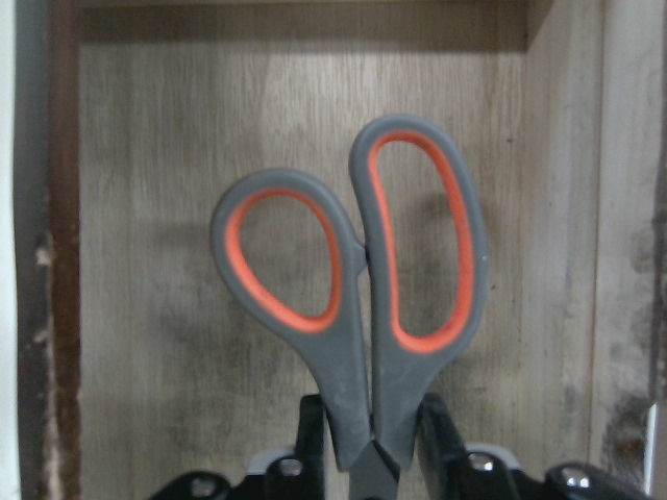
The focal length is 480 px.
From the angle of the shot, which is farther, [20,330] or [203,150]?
[203,150]

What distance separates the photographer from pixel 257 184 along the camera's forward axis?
14.9 centimetres

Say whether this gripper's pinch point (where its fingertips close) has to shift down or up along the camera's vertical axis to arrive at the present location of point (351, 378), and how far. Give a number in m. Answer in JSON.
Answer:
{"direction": "up", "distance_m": 0.021}

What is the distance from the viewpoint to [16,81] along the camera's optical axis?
103mm

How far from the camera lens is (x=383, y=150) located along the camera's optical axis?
0.185 meters

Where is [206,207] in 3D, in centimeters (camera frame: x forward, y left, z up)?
(18.9, 5.0, 1.7)

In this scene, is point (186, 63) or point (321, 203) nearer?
point (321, 203)

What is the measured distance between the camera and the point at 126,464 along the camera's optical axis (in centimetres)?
19.9

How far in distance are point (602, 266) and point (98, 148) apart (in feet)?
0.606

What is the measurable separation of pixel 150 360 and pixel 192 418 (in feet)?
0.094

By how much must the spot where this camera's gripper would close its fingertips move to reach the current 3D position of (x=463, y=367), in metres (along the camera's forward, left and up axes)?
(0.033, -0.039, 0.012)

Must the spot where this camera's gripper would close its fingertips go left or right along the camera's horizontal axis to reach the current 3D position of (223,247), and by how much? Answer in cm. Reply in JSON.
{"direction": "left", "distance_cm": 4.4}

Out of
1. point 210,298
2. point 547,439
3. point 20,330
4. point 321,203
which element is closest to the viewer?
point 20,330

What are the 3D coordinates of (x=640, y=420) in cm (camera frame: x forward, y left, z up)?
(13.9, -8.8, -4.9)

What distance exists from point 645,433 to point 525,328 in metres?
0.054

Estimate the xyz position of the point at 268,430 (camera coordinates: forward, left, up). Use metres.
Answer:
(0.196, 0.027, -0.073)

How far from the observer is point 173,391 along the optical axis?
196 millimetres

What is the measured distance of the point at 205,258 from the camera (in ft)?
0.626

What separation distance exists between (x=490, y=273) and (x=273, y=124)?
102mm

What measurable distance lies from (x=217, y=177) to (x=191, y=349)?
2.73 inches

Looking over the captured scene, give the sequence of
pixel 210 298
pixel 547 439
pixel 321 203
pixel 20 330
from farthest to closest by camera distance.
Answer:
1. pixel 210 298
2. pixel 547 439
3. pixel 321 203
4. pixel 20 330

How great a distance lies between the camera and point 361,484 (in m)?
0.149

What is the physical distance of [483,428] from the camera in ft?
0.641

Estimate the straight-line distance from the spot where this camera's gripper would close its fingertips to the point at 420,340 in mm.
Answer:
39

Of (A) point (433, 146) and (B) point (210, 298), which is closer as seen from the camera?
(A) point (433, 146)

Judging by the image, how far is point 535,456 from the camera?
181 millimetres

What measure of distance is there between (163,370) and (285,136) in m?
0.105
